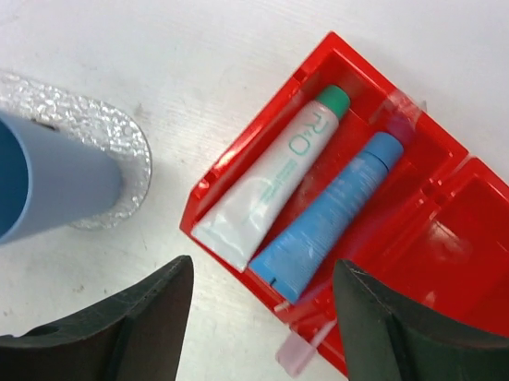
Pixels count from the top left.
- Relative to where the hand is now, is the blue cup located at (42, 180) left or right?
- Left
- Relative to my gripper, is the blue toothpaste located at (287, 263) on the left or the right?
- Right
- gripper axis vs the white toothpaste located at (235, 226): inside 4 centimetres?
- No
